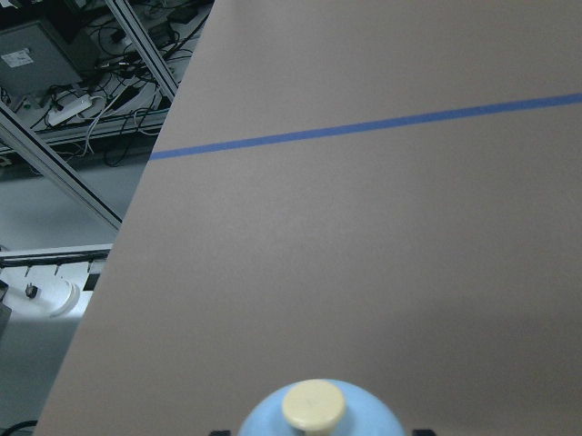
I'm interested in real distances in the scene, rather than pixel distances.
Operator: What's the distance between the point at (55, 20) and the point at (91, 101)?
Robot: Roughly 36.2 centimeters
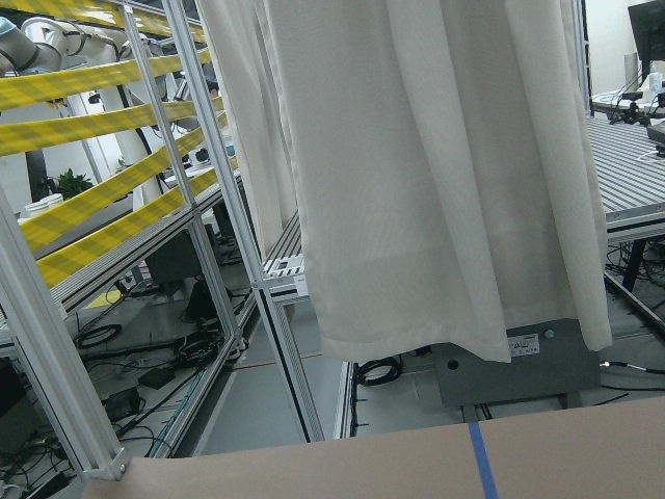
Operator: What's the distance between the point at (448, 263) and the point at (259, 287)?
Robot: Roughly 42.5 centimeters
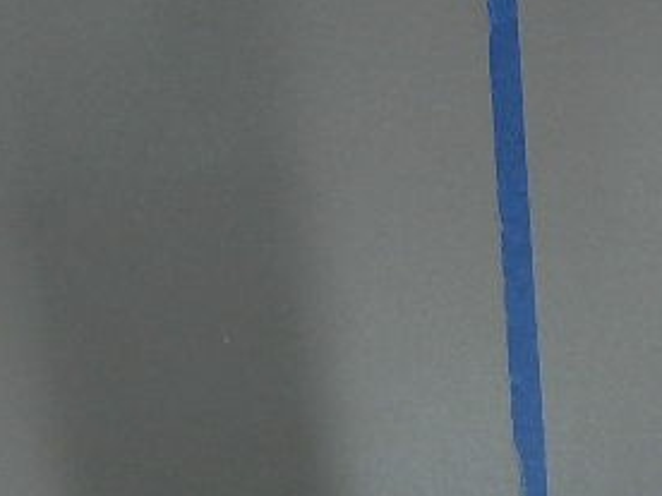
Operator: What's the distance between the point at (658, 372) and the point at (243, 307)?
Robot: Roughly 14.0 centimeters
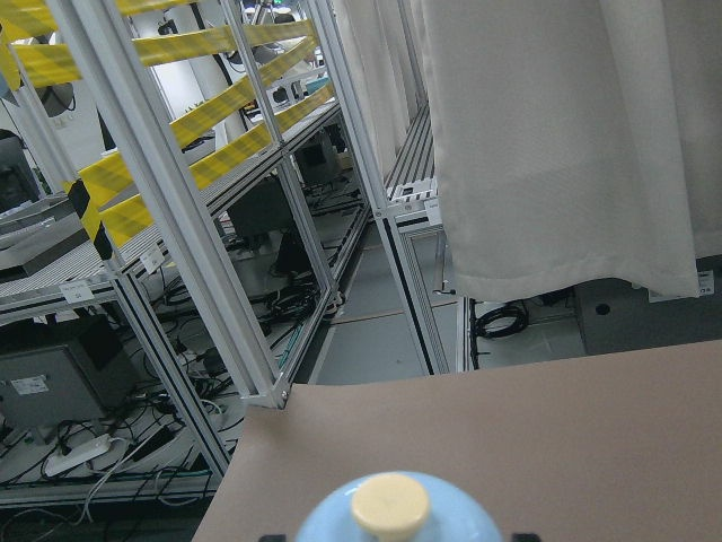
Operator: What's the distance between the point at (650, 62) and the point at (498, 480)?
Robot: Roughly 68.5 centimeters
